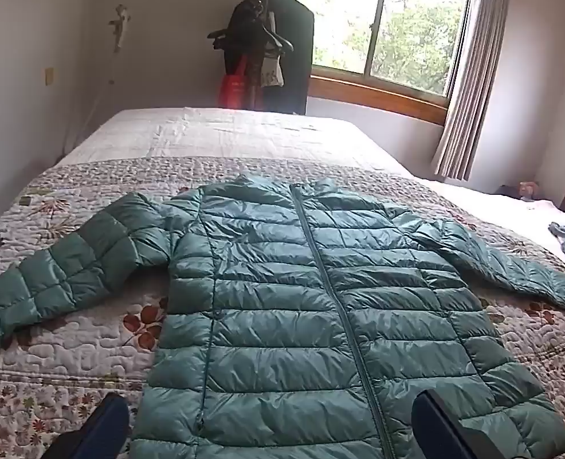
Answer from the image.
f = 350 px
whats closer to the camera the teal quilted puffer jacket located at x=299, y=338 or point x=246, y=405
point x=246, y=405
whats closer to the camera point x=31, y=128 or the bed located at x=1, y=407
the bed located at x=1, y=407
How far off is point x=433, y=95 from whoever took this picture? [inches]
92.8 inches
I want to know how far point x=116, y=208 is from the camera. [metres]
0.472 metres
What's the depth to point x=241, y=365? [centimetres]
30.5 centimetres
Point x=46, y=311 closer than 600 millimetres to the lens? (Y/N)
Y
